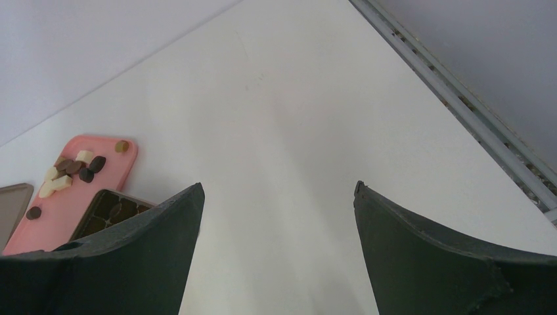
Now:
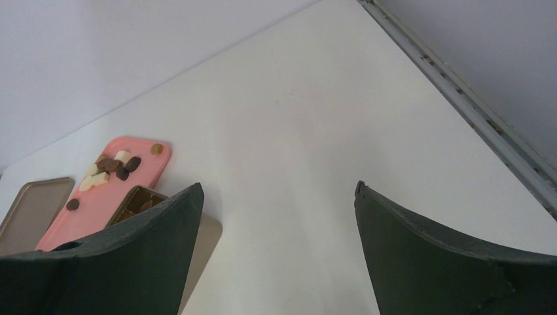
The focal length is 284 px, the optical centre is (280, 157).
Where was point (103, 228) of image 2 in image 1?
[70, 236]
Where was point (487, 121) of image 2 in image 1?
[459, 97]
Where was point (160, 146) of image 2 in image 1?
[126, 143]
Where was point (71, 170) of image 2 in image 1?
[28, 175]
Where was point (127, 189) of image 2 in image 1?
[92, 193]
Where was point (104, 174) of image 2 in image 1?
[65, 177]
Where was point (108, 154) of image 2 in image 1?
[68, 155]
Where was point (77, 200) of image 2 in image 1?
[38, 208]
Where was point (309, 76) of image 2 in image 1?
[278, 58]
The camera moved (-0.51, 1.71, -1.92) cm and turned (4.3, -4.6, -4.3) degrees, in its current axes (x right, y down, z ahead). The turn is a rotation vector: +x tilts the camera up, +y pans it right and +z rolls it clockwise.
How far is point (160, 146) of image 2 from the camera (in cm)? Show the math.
Same point in image 1: (126, 143)
Lens distortion: small
Corrected for the turn = (126, 143) rotated by (-4.3, 4.6, 4.3) degrees = (155, 154)
Shift in y = 154 - 146 = 8 px, too small to triangulate
Depth by eye: about 60.1 cm
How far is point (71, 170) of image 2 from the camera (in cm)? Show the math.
Same point in image 1: (28, 175)
Lens distortion: small
Corrected for the turn = (28, 175) rotated by (-4.3, 4.6, 4.3) degrees = (64, 178)
Shift in y = 178 - 170 = 8 px, too small to triangulate
Depth by eye: about 69.9 cm
